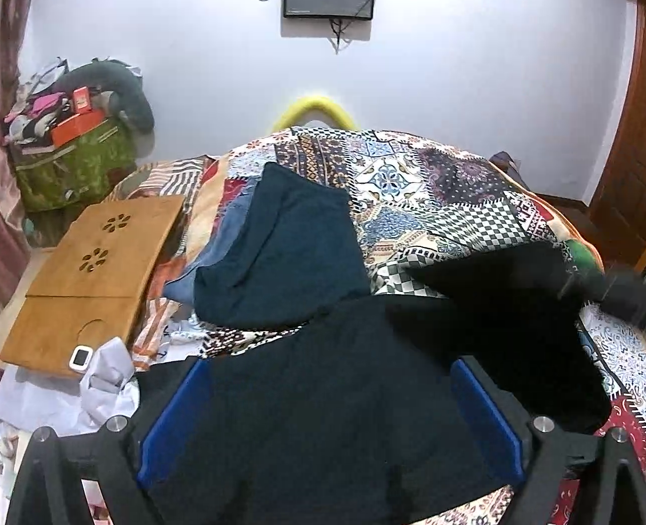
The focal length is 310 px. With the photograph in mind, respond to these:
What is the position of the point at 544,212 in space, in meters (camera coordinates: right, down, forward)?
(0.511, -0.123, 0.576)

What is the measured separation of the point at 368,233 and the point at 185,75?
1.298 meters

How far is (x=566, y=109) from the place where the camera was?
4.374 feet

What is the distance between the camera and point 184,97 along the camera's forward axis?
125.9cm

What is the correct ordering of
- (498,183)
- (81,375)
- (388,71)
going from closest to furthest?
(81,375)
(498,183)
(388,71)

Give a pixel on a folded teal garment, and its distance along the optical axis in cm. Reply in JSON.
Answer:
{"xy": [278, 257], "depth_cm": 47.2}

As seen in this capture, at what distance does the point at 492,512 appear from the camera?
0.444 feet

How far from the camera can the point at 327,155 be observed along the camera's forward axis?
721 mm

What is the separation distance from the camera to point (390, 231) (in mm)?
502

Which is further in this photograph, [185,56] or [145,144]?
[145,144]

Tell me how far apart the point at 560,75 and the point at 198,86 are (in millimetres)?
2050

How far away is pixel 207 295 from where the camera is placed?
405 mm

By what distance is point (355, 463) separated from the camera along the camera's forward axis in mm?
189

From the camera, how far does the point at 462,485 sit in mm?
157

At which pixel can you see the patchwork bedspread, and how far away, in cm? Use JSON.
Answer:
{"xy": [429, 192], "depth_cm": 69.1}

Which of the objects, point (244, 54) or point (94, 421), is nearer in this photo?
point (94, 421)

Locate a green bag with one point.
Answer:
[74, 166]

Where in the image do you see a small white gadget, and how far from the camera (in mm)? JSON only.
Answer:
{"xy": [80, 356], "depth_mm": 344}

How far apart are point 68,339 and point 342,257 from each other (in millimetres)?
487

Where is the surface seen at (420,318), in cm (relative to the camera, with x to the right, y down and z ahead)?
(10.1, 5.7, 30.4)

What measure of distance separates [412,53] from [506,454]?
1612mm
